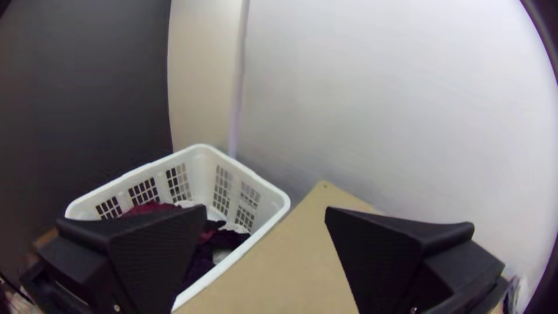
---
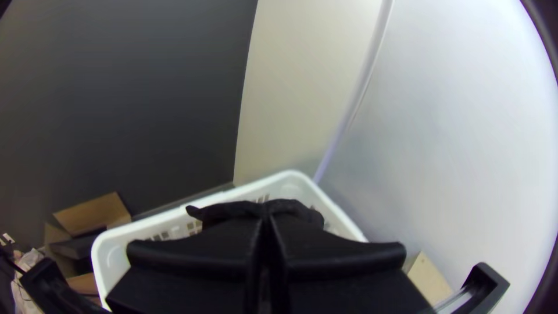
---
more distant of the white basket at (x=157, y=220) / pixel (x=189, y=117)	pixel (x=189, y=117)
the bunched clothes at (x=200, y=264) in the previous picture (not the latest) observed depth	456 millimeters
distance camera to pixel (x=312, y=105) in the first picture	598 millimeters
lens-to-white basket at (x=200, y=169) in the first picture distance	715 millimeters
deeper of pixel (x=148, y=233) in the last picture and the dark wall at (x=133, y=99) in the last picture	the dark wall at (x=133, y=99) in the last picture
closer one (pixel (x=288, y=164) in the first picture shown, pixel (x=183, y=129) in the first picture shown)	pixel (x=288, y=164) in the first picture shown
